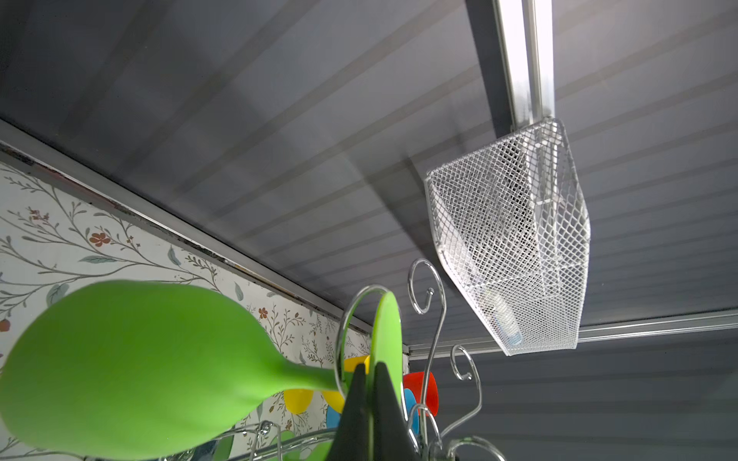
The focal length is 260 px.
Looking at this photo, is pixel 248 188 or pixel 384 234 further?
pixel 384 234

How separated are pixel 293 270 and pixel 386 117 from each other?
36.8 centimetres

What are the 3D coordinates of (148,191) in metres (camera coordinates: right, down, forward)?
(-0.310, -0.052, 0.362)

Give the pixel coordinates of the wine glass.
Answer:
(132, 371)

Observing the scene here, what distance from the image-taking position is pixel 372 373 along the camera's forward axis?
86 millimetres

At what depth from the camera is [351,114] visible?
263mm

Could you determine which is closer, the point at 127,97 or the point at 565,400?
the point at 127,97

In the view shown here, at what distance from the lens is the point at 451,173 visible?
26.1 centimetres

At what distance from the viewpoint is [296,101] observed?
25.5 centimetres

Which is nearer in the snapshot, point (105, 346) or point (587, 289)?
point (105, 346)

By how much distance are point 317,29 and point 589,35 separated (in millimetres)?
216

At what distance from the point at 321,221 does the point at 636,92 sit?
37.3cm

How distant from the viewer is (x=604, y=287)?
534 millimetres

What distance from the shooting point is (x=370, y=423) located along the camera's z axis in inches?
2.84

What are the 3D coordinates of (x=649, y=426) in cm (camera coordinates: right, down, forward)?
(65.4, 42.7, 60.1)

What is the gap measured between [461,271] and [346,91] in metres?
0.191

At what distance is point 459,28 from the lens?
204 millimetres

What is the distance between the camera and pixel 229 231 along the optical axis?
43.1cm
